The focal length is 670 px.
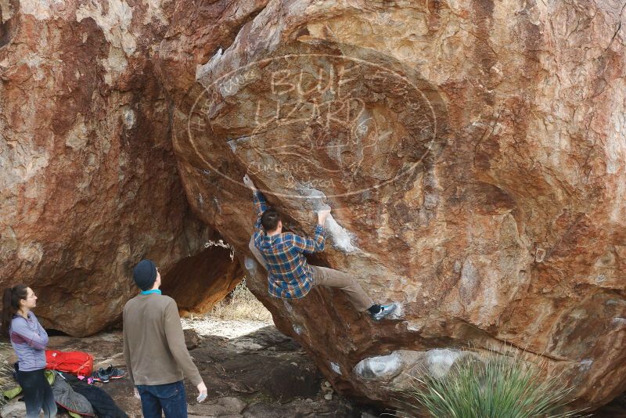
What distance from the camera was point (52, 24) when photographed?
6.10 m

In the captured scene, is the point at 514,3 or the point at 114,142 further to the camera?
the point at 114,142

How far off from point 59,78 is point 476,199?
12.7 feet

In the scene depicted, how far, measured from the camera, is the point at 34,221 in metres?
6.18

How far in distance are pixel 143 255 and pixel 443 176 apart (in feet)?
11.6

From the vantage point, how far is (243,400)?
6293 mm

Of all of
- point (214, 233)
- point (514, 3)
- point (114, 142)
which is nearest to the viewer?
point (514, 3)

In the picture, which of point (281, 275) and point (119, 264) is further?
point (119, 264)

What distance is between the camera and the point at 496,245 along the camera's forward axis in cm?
523

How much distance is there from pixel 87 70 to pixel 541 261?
439cm

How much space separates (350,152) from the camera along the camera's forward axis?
509cm

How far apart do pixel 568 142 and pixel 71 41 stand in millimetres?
4418

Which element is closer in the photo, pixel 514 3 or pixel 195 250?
pixel 514 3

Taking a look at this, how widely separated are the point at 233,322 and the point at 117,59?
4693 millimetres

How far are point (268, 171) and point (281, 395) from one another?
2.53m

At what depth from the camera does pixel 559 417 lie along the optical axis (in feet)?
17.5

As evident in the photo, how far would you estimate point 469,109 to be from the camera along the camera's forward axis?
484 centimetres

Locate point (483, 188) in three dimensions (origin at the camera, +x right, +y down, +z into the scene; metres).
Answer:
(1.30, -0.16, 5.14)

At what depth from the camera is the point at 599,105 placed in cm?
482

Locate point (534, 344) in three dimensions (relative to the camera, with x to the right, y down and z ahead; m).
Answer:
(1.81, 1.11, 5.53)

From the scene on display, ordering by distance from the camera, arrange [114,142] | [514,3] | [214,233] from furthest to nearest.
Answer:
[214,233]
[114,142]
[514,3]

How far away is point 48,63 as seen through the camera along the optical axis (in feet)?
20.0

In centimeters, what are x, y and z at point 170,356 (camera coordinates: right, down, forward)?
(-86, 89, 407)
